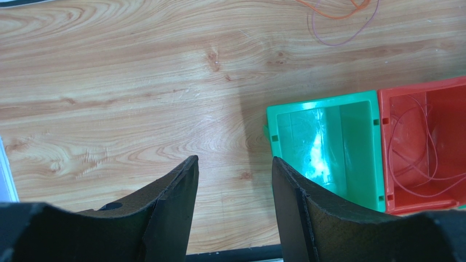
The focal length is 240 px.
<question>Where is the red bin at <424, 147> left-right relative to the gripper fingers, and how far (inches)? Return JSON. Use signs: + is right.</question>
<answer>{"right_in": 10.6}</answer>
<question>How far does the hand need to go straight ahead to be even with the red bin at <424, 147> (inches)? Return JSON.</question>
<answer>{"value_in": 4.8}</answer>
